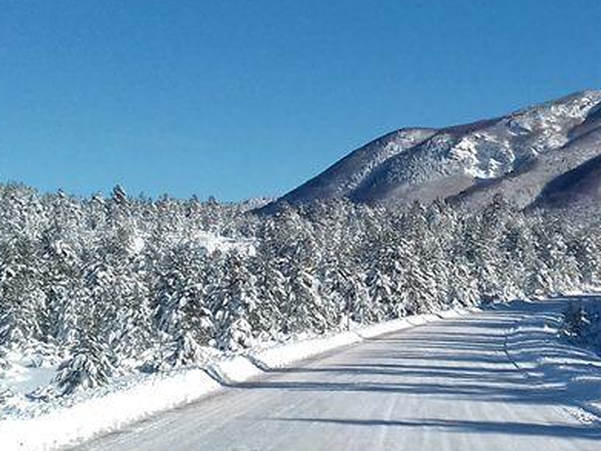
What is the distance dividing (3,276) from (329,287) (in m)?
25.1

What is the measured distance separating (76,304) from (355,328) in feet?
89.2

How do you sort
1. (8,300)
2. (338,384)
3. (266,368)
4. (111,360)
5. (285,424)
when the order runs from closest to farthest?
(285,424), (338,384), (266,368), (111,360), (8,300)

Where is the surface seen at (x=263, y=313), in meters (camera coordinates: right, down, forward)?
(-2.05, 5.64, 45.90)

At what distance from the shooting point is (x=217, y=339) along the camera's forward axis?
39.6 m

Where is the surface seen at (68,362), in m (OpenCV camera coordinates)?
(-9.26, 5.73, 31.50)

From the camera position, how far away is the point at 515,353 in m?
28.9

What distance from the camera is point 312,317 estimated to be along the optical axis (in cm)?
5046

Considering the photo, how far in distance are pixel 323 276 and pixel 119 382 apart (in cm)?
4723

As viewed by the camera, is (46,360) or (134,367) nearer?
(134,367)

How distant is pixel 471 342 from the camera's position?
115ft

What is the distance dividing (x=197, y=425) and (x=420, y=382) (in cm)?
835

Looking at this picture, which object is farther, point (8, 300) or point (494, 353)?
point (8, 300)

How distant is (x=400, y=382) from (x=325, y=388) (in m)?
2.44

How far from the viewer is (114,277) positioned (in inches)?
2671

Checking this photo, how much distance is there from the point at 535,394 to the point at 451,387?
2.28 meters

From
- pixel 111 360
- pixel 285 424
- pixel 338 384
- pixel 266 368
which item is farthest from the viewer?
pixel 111 360

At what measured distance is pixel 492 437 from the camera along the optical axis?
11.0 metres

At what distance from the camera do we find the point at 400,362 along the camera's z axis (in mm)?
24783

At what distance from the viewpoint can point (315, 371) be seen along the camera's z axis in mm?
22279

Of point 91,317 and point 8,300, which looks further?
point 8,300

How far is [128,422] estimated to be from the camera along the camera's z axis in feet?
42.2

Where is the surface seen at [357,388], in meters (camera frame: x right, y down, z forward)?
(1.50, 4.13, 17.62)
